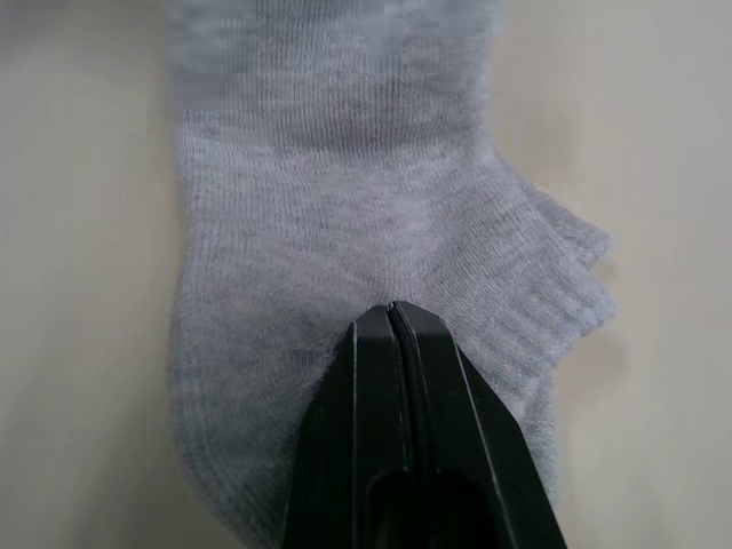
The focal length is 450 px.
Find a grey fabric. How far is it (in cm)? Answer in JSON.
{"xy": [349, 188], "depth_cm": 10.6}
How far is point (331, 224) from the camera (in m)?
0.102
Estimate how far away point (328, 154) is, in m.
0.107
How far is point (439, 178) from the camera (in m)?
0.109
